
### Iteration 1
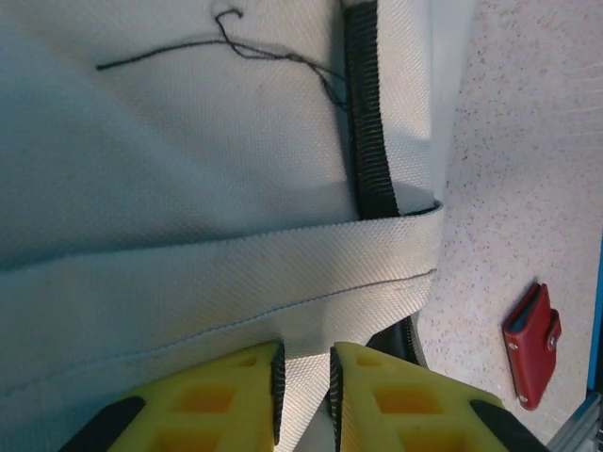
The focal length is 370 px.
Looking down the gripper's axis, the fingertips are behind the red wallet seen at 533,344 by 18.4 cm.

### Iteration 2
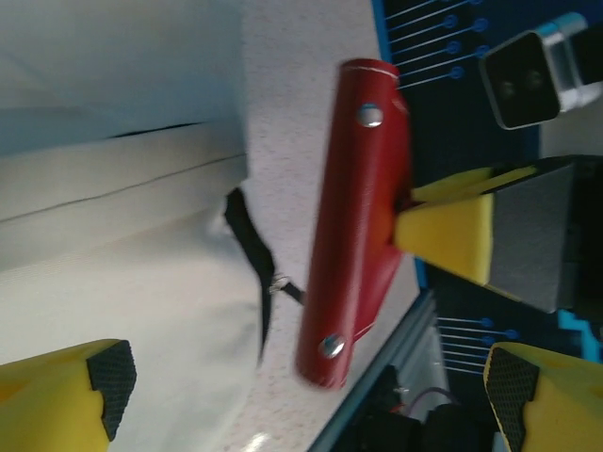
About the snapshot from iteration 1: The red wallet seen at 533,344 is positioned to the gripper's right.
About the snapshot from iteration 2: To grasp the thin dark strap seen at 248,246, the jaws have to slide left.
